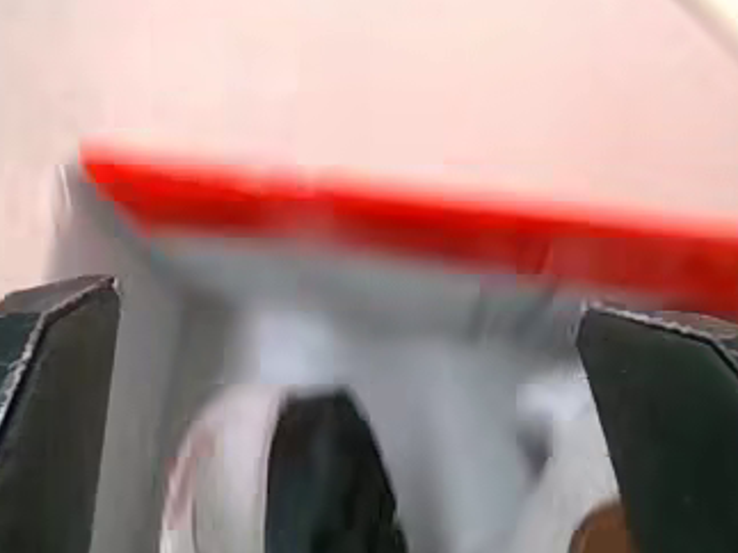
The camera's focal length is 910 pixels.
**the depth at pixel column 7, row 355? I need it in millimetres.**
71 millimetres.

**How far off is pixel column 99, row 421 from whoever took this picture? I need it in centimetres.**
Roughly 9.0 centimetres.

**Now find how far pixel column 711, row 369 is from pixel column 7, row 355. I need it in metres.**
I get 0.059 metres.

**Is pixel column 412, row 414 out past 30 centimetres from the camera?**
no

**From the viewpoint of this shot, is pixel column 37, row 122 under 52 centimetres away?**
yes

